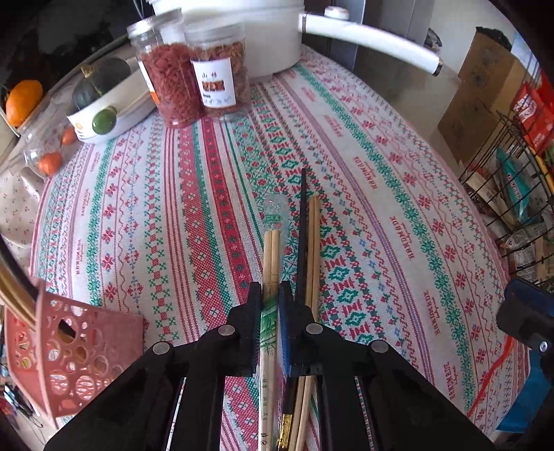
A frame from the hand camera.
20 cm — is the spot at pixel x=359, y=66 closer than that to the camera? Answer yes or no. No.
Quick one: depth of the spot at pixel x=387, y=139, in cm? 20.6 cm or so.
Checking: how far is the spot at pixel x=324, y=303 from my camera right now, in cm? 14.3 cm, roughly.
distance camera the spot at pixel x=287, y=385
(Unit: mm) Roughly 116 mm from the viewpoint.
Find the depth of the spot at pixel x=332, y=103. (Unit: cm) Maybe 23.3 cm.
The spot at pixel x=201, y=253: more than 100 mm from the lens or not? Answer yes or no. Yes.
